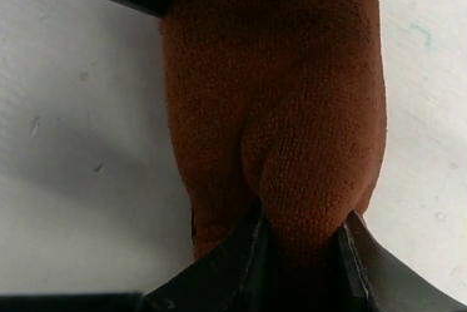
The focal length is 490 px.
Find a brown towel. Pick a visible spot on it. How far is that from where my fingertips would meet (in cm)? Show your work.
Where the fingertips would meet: at (303, 215), depth ≈ 14.9 cm
Brown towel: at (274, 75), depth ≈ 12.8 cm
Forward = object depth - fingertip depth = 12.8 - 14.9 = -2.1 cm
Right of the fingertips ≈ -0.7 cm
Down from the fingertips ≈ -3.9 cm
Total distance = sqrt(forward^2 + right^2 + down^2) = sqrt((-2.1)^2 + (-0.7)^2 + (-3.9)^2) = 4.5 cm
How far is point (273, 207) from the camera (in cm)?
11.8
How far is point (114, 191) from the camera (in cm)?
16.3
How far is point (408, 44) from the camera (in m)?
0.229
